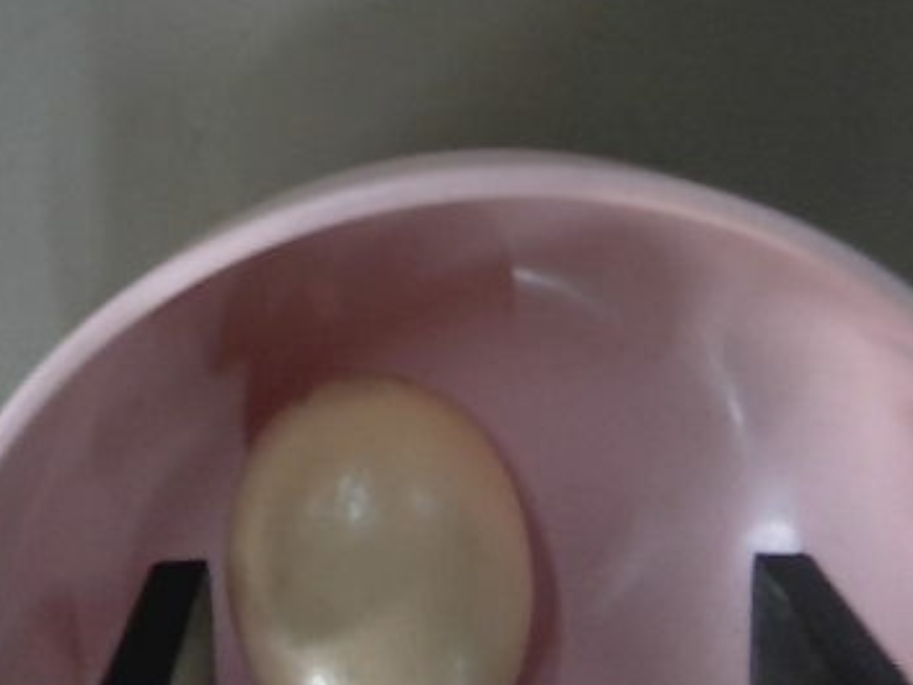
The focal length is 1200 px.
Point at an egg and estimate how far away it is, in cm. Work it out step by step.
Position in the image: (378, 564)
Opposite edges: (228, 577), (531, 577)
Apparent size = 531 - 228 = 303 px
True size ≈ 4.2 cm
Distance = focal length · true size / apparent size = 1200 · 4.2 / 303 = 16.6 cm
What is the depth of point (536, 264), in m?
0.166
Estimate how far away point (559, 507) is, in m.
0.182
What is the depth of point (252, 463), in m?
0.166
